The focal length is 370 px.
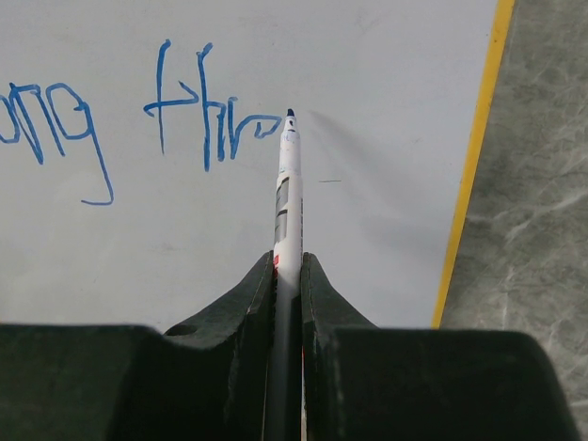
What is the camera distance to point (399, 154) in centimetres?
18.0

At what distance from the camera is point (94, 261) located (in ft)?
0.81

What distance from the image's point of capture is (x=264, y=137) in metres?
0.18

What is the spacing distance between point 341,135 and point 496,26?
0.07 meters

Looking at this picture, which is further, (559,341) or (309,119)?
(559,341)

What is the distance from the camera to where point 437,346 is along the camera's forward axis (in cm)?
3.4

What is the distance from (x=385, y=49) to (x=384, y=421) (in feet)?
0.49

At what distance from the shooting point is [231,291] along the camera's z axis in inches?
4.20

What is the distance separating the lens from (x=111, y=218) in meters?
0.23

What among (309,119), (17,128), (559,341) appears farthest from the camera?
(559,341)

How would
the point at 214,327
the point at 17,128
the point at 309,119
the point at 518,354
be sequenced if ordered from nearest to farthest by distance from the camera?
1. the point at 518,354
2. the point at 214,327
3. the point at 309,119
4. the point at 17,128

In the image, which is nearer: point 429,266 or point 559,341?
point 429,266

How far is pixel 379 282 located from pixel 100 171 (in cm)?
17.8

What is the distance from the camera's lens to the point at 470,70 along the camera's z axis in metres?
0.15

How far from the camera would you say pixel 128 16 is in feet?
0.50

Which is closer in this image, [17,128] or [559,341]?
[17,128]

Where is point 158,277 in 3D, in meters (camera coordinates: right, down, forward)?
(-0.091, 0.039, 0.251)

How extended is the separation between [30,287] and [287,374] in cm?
24.8

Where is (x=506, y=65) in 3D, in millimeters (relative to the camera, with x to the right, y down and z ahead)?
(160, -117, 271)

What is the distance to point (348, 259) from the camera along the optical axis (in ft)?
0.74

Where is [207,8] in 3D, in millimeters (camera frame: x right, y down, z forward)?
(-35, -85, 148)

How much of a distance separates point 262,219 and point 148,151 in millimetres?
71
